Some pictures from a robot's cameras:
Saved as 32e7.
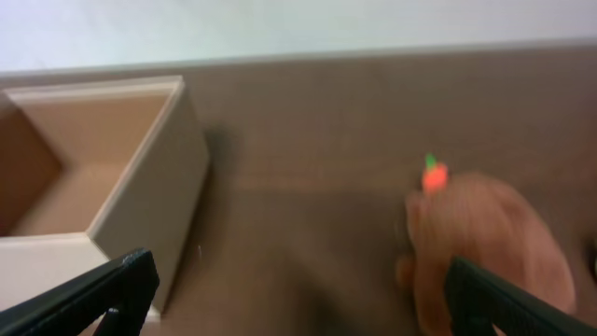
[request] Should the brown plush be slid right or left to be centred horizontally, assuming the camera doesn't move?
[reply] Left.
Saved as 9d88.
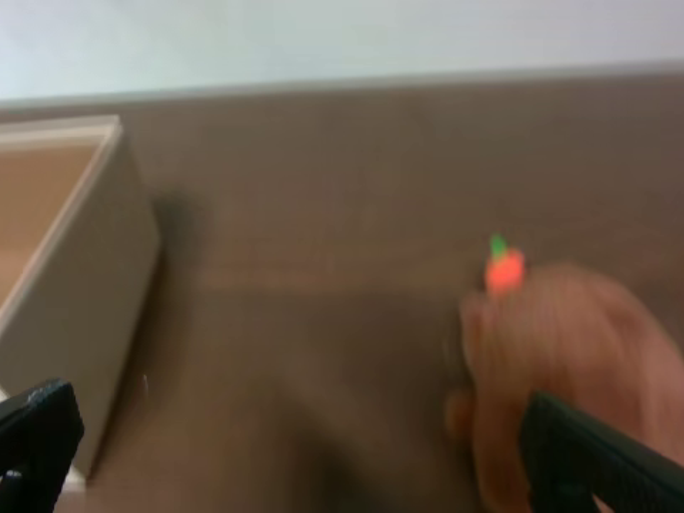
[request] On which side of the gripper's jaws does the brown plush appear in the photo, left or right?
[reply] Right.
